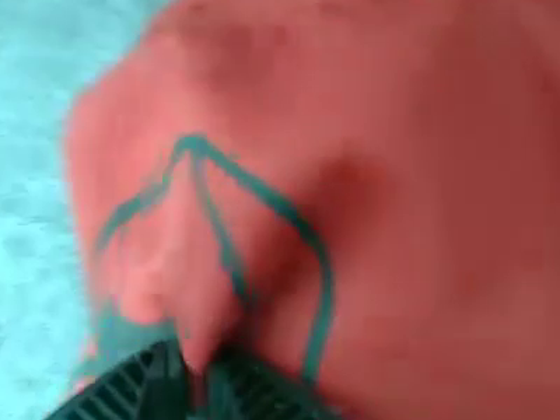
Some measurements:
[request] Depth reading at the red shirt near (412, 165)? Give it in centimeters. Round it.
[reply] About 12 centimeters
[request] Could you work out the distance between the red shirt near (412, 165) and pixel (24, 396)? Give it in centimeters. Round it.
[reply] About 18 centimeters
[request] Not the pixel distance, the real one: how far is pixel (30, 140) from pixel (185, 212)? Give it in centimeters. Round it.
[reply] About 11 centimeters
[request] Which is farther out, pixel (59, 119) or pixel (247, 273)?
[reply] Pixel (59, 119)
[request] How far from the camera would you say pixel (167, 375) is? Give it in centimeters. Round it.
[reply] About 12 centimeters
